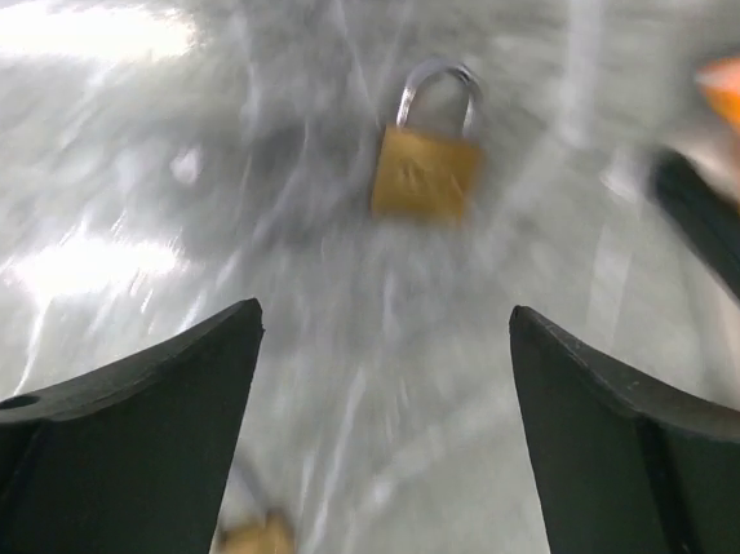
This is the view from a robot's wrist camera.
Question: State whether the small brass padlock appears left or right of the gripper.
Answer: right

Question: What's the approach distance from the fingertips to the small brass padlock?
Answer: 2.2 inches

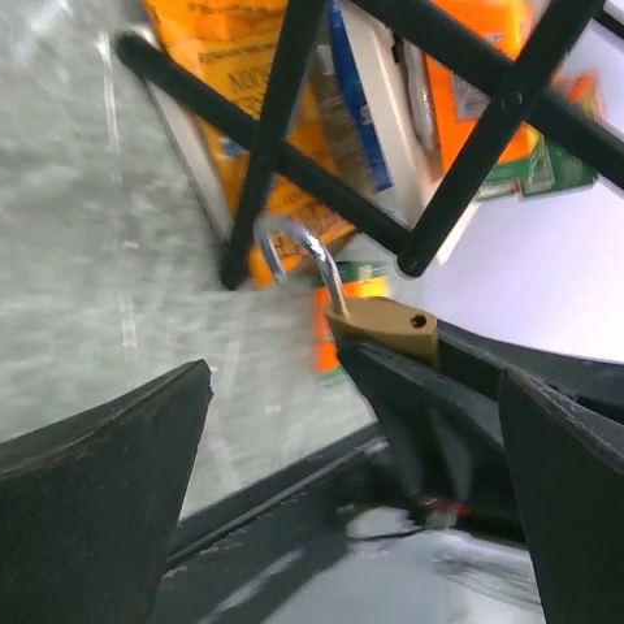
Question: State whether the orange box seen at (502,22) appears left or right of the gripper.
Answer: right

Question: What's the approach distance from the fingertips to the brass padlock?
Answer: 0.8 inches

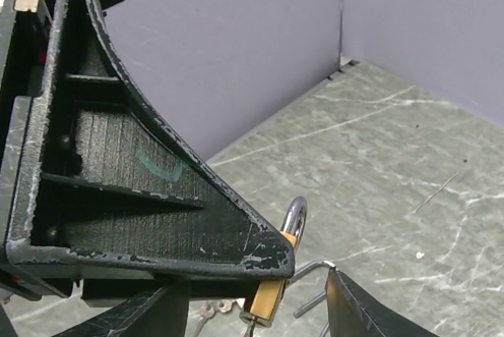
Question: State whether the silver key seen at (207,312) appears left or right of the gripper.
Answer: left

Question: What's the approach distance from the fingertips to the silver key seen at (207,312)?
Answer: 5.9 inches

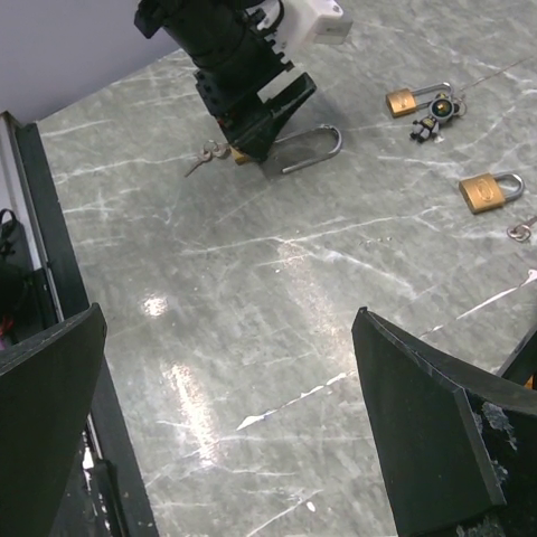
Question: State whether the thin key seen at (206,156) appears left or right of the gripper.
Answer: left

Question: What's the approach distance from the fingertips to the small padlock seen at (482,192)?
Answer: 10.2 inches

